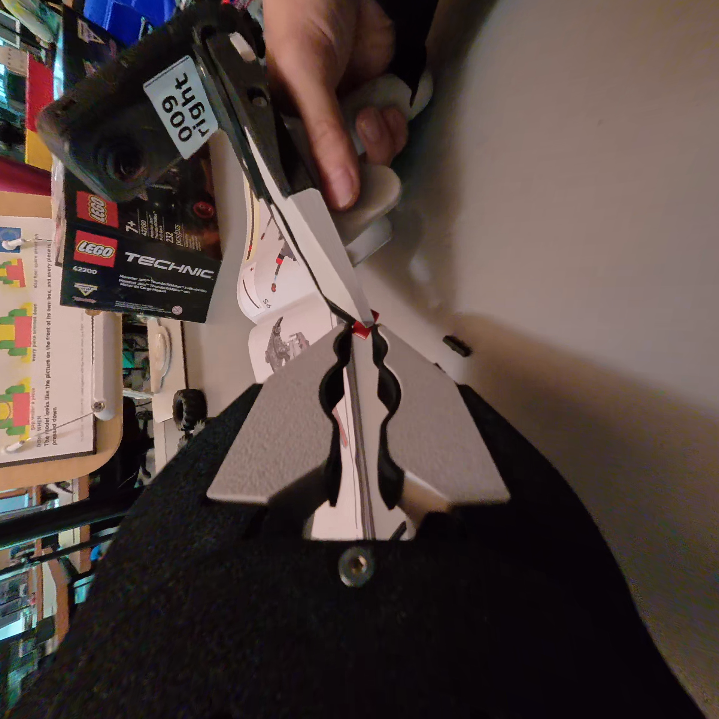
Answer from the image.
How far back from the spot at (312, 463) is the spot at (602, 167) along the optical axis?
Around 5.9 centimetres, I think.

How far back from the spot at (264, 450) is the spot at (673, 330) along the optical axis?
Around 4.1 centimetres, I think.

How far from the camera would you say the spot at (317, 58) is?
Estimated at 13.1 centimetres.

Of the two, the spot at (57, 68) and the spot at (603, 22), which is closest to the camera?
Should be the spot at (603, 22).

